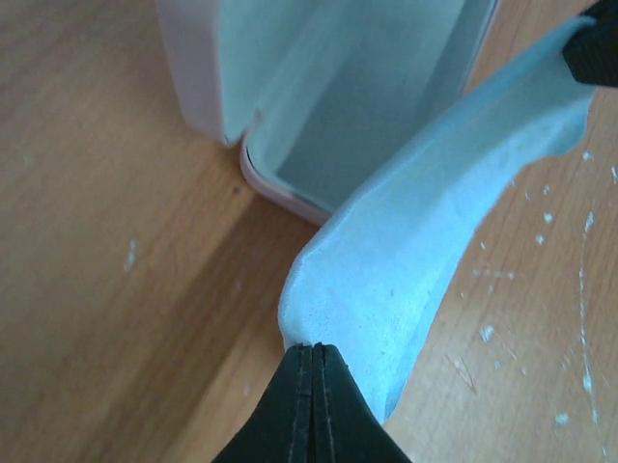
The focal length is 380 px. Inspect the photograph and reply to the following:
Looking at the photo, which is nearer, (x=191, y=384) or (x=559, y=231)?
(x=191, y=384)

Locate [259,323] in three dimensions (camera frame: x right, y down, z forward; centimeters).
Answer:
(-1.6, 3.1, 12.8)

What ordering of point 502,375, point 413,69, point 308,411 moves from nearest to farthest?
point 308,411
point 502,375
point 413,69

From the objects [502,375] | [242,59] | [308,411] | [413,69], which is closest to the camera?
[308,411]

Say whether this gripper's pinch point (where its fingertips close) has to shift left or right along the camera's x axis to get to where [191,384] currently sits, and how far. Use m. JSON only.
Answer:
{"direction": "left", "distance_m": 0.037}

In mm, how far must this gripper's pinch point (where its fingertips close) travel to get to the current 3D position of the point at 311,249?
35

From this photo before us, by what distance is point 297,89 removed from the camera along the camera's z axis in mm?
150

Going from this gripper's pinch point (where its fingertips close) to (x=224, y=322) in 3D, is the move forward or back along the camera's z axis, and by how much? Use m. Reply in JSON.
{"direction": "forward", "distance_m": 0.030}

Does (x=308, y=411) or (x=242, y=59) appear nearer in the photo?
(x=308, y=411)

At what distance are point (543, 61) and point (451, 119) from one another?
32mm

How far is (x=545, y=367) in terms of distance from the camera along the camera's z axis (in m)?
0.15

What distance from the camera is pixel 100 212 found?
12.2 cm

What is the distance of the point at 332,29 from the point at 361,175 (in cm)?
6.6

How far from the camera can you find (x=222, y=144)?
0.14 m

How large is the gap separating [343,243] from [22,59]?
124 millimetres

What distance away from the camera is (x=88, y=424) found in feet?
0.36

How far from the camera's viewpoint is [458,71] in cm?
17.3

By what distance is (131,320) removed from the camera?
0.12 m

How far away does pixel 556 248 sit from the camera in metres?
0.17

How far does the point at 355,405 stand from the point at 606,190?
0.625ft

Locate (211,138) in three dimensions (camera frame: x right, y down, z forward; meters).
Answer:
(-0.034, -0.034, 0.137)

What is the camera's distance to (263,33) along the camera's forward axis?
0.12m

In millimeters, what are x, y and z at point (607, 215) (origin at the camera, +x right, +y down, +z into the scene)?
(145, -8, 180)

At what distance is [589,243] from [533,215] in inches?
1.27

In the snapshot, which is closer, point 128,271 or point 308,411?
point 308,411

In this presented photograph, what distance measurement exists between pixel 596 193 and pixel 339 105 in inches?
5.28

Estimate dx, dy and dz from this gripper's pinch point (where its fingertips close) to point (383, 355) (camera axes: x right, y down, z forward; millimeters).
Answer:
(24, 6, 29)
